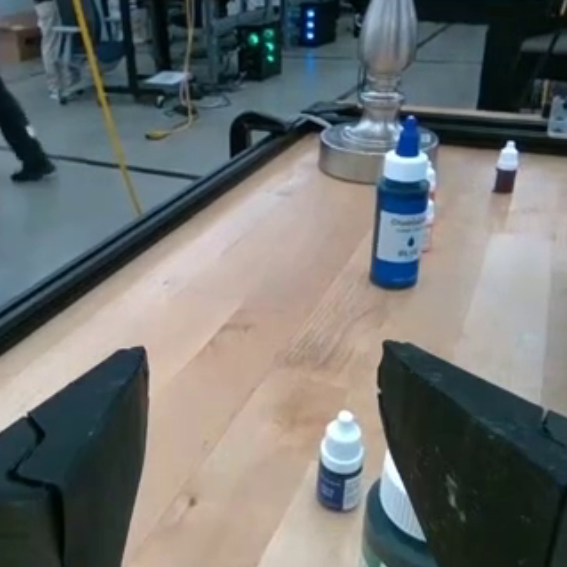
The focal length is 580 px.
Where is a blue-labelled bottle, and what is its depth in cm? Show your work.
Location: (404, 189)
Endpoints: (394, 289), (409, 119)
Size in pixels = √((409 - 394)² + (289 - 119)²) = 171 px
Real size ≈ 11.6 cm
Depth = focal length × real size / size in pixels = 580 × 11.6 / 171 = 39.3 cm
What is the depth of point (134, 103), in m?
3.51
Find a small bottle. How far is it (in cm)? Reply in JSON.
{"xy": [340, 447], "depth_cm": 23.5}
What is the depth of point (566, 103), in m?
0.68
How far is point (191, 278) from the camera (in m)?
0.43
